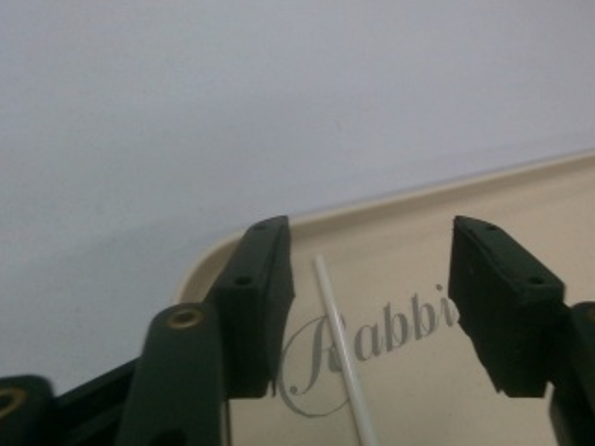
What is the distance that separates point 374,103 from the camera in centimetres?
22.1

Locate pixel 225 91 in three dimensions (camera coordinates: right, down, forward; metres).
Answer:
(-0.035, -0.065, 0.202)

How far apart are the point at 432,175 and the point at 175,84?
13.4 cm

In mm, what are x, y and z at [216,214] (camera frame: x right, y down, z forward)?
(-32, -3, 167)

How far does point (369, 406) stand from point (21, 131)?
171mm

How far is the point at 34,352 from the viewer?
132mm

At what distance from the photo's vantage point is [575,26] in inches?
12.72

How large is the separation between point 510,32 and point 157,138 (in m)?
0.273

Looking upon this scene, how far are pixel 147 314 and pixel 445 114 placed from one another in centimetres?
18.8

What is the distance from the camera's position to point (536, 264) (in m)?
0.074

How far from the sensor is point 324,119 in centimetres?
20.6

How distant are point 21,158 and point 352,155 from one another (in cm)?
13.8

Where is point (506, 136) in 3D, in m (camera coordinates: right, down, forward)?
(0.125, -0.052, 0.230)

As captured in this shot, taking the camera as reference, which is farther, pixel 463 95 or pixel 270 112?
pixel 463 95

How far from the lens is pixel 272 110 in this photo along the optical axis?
0.202 m

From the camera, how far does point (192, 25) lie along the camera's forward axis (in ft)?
0.728

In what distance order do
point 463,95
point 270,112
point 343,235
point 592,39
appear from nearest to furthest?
1. point 343,235
2. point 270,112
3. point 463,95
4. point 592,39

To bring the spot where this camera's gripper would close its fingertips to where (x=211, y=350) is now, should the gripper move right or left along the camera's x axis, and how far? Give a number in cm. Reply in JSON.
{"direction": "left", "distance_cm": 3.3}

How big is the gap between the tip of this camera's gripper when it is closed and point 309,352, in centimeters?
5.2

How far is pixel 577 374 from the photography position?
58 mm

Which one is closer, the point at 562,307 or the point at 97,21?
the point at 562,307

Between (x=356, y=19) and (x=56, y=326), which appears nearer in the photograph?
(x=56, y=326)

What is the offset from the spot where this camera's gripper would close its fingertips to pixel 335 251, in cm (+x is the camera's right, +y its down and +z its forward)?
(-0.4, 0.4, 5.3)

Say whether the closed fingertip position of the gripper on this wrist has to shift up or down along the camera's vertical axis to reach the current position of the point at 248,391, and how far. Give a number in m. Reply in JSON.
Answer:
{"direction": "down", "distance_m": 0.024}

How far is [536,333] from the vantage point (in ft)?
0.219

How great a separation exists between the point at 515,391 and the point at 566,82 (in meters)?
0.289

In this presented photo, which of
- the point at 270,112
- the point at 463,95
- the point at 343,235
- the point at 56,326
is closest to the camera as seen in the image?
the point at 56,326
